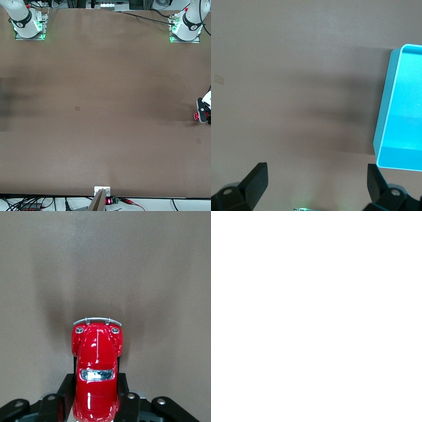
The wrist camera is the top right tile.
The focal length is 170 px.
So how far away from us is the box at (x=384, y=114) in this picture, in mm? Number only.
438
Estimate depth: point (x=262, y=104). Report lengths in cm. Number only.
54.3
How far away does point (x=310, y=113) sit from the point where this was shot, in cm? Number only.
53.4
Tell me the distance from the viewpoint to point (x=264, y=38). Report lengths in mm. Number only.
483
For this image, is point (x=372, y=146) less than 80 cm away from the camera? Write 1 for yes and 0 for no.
1
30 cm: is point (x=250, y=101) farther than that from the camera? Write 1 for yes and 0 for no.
1
